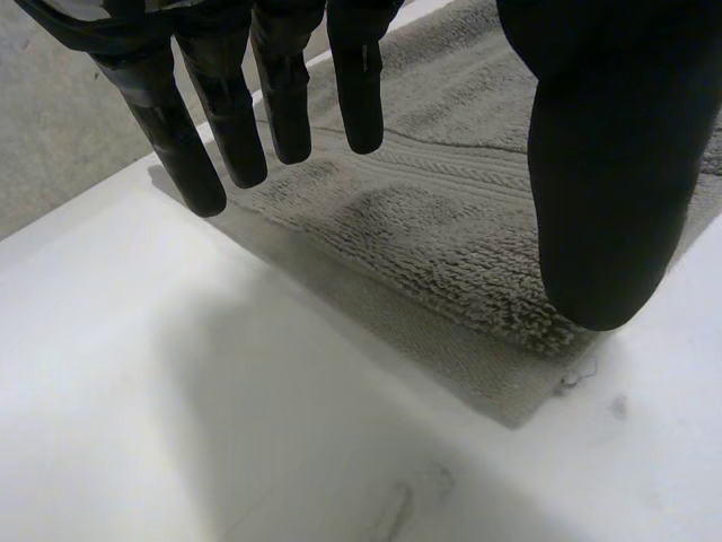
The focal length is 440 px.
For this image, is the camera closer to point <628, 518> or not, when compared with point <102, 325>?
A) Yes B) No
Answer:
A) Yes
i need the depth for point <50, 211>
A) 41.1 inches B) 28.9 inches C) 20.3 inches
Answer:
C) 20.3 inches
depth from camera for point <706, 226>
A) 9.4 inches B) 5.1 inches C) 17.0 inches D) 31.0 inches
Answer:
B) 5.1 inches
what is distance between point <102, 325> and point <706, 226>
A) 2.4 inches B) 9.8 inches C) 4.9 inches D) 1.2 inches
Answer:
B) 9.8 inches
